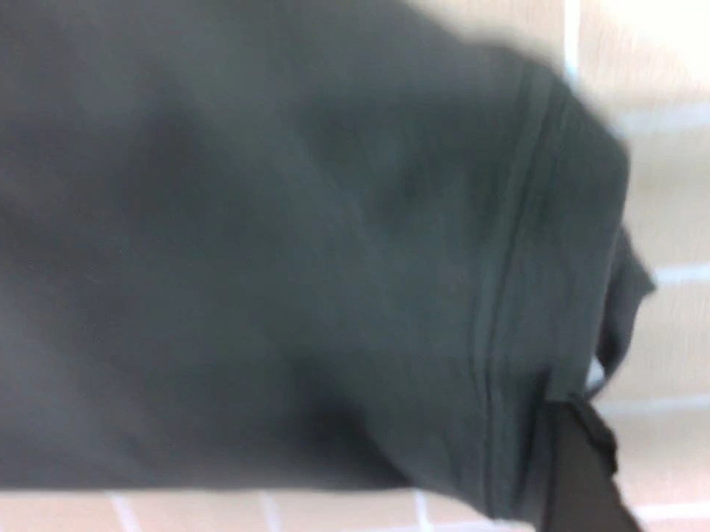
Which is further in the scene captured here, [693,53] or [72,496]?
[72,496]

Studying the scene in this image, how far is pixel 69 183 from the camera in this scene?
16.1 cm

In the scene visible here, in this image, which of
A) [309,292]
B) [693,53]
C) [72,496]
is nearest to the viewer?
[693,53]

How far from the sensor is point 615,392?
0.577 ft

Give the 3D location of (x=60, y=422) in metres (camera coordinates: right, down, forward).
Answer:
(-0.079, 0.042, 0.187)

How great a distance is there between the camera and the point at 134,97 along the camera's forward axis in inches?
5.91

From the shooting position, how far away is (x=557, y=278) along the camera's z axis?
15.7 centimetres

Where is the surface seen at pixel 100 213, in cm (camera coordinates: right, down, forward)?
(-6.0, -1.2, 16.4)

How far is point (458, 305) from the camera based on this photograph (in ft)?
0.532

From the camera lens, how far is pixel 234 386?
0.181 meters

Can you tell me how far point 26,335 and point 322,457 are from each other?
0.272 feet

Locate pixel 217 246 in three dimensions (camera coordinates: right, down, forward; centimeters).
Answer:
(-3.3, -0.5, 16.4)

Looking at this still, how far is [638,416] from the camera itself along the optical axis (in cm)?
17.8

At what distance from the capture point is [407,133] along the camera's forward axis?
0.496ft

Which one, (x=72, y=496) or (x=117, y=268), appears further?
(x=72, y=496)

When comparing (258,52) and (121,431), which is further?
(121,431)

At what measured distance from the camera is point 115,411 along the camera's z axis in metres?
0.186

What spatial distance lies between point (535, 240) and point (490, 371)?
0.114ft

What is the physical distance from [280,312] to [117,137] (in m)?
0.055

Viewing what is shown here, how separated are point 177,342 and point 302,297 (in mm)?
36

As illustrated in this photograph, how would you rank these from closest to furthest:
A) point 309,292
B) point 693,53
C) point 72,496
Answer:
point 693,53 → point 309,292 → point 72,496

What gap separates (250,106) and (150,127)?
0.90 inches

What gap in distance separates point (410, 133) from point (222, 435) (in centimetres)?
9.9
